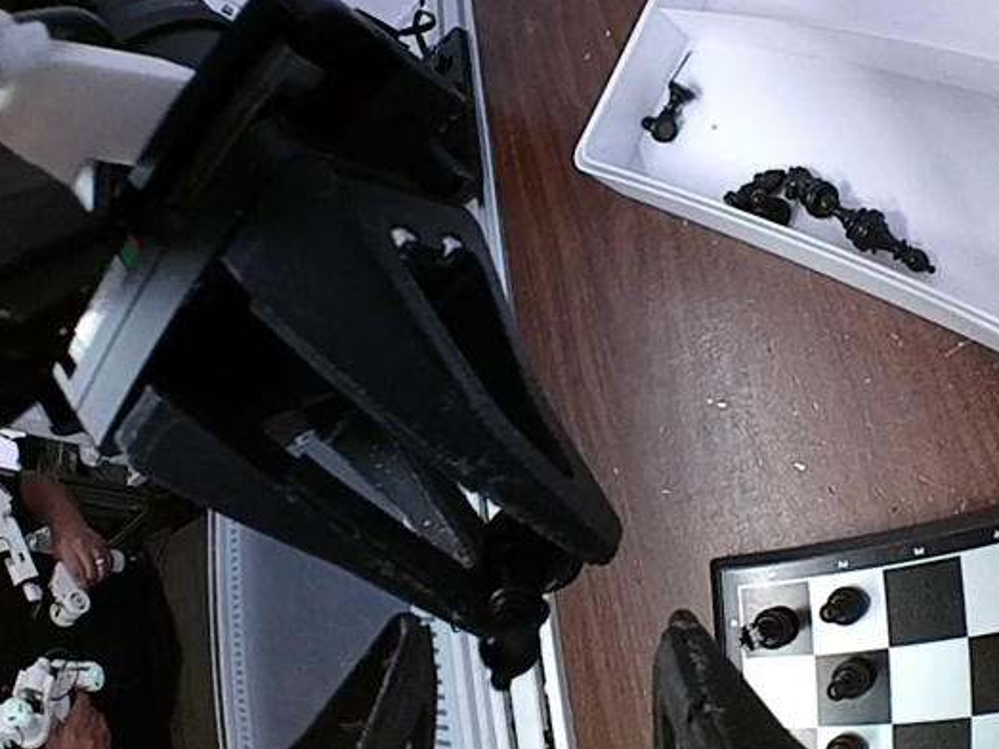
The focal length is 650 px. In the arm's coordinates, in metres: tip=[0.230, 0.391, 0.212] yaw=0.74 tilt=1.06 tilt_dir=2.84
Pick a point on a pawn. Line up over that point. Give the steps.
Pawn: at (847, 604)
Going straight down, the gripper lands at: (860, 580)
Offset right in the image ≈ -0.005 m
Offset up in the image ≈ -0.008 m
Image right, in the arm's axes = (cos(yaw), sin(yaw)) = (cos(0.74), sin(0.74)) = (0.738, 0.674)
Image up, in the arm's axes = (-sin(yaw), cos(yaw)) = (-0.674, 0.738)
Move = offset right × image right + offset up × image up = -0.005 × (0.738, 0.674) + (-0.008) × (-0.674, 0.738) = (0.002, -0.009) m
Target = tip + move = (0.230, 0.391) + (0.002, -0.009) = (0.232, 0.382) m
Length of the move = √(0.002² + (-0.009)²) = 0.009 m
Lined up already (within 0.02 m)? 0.009 < 0.02, so yes
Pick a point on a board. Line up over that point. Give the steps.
Board: at (994, 629)
Going straight down, the gripper lands at: (860, 580)
Offset right in the image ≈ 0.051 m
Offset up in the image ≈ -0.027 m
Image right, in the arm's axes = (cos(yaw), sin(yaw)) = (cos(0.74), sin(0.74)) = (0.738, 0.674)
Image up, in the arm's axes = (-sin(yaw), cos(yaw)) = (-0.674, 0.738)
Move = offset right × image right + offset up × image up = 0.051 × (0.738, 0.674) + (-0.027) × (-0.674, 0.738) = (0.056, 0.014) m
Target = tip + move = (0.230, 0.391) + (0.056, 0.014) = (0.286, 0.405) m
Length of the move = √(0.056² + 0.014²) = 0.058 m
Lined up already (within 0.02 m)? 0.058 ≥ 0.02, so no
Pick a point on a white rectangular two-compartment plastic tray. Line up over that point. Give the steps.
White rectangular two-compartment plastic tray: at (900, 14)
Going straight down, the gripper lands at: (860, 580)
Offset right in the image ≈ 0.083 m
Offset up in the image ≈ 0.252 m
Image right, in the arm's axes = (cos(yaw), sin(yaw)) = (cos(0.74), sin(0.74)) = (0.738, 0.674)
Image up, in the arm's axes = (-sin(yaw), cos(yaw)) = (-0.674, 0.738)
Move = offset right × image right + offset up × image up = 0.083 × (0.738, 0.674) + 0.252 × (-0.674, 0.738) = (-0.109, 0.242) m
Target = tip + move = (0.230, 0.391) + (-0.109, 0.242) = (0.121, 0.633) m
Length of the move = √((-0.109)² + 0.242²) = 0.265 m
Lined up already (within 0.02 m)? 0.265 ≥ 0.02, so no
